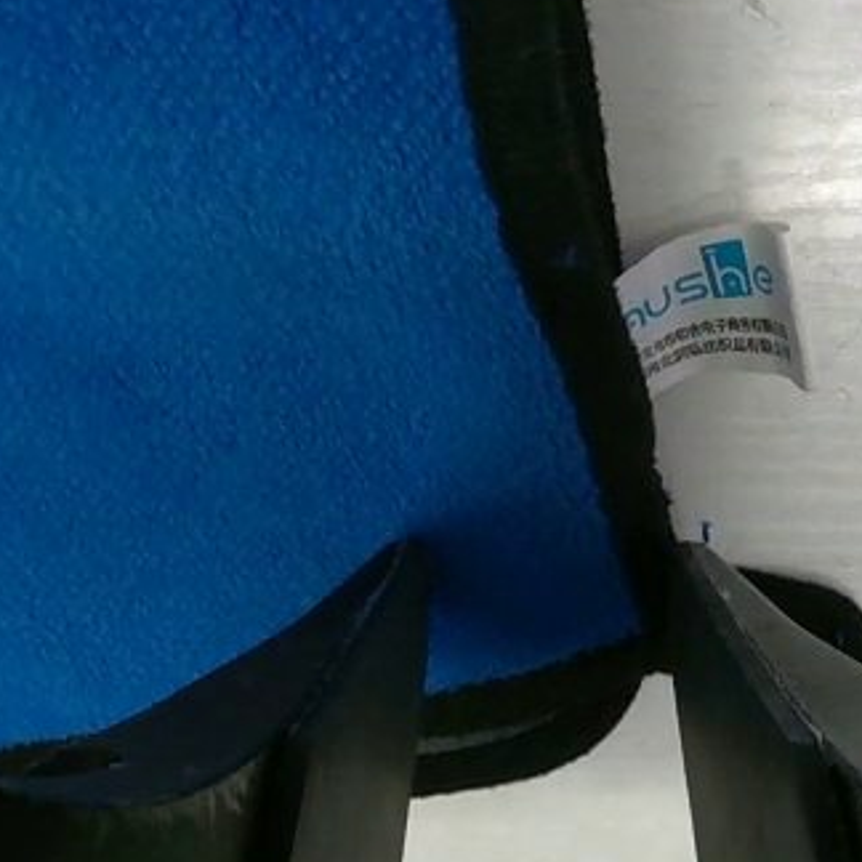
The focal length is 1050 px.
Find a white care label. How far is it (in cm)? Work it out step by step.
Position in the image: (709, 304)
Opposite edges: (696, 232), (716, 369)
Size in the image = √((716 - 696)² + (369 - 232)²) = 138 px
Physical size ≈ 1.8 cm
Depth = focal length × physical size / size in the image = 1050 × 1.8 / 138 = 13.7 cm
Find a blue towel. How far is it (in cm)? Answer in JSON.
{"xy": [118, 272], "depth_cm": 12.4}
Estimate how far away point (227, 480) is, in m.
0.140
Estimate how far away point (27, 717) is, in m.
0.164
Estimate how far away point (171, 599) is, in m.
0.151
